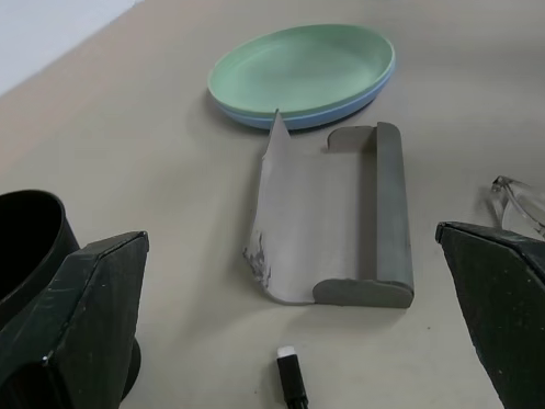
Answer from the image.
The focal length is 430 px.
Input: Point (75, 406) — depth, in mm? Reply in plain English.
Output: Point (75, 406) has a depth from the camera of 62 mm.
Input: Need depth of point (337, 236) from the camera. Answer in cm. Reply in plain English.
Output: Point (337, 236) is at a depth of 28.4 cm.
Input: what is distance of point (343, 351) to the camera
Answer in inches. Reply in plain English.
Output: From the lens, point (343, 351) is about 9.2 in away.
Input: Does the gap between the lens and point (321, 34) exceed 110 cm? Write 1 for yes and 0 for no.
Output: 0
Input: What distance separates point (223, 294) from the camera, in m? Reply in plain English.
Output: Seen from the camera, point (223, 294) lies at a depth of 0.270 m.
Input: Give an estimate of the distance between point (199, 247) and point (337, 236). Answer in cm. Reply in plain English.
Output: The 3D distance between point (199, 247) and point (337, 236) comes to 9.5 cm.
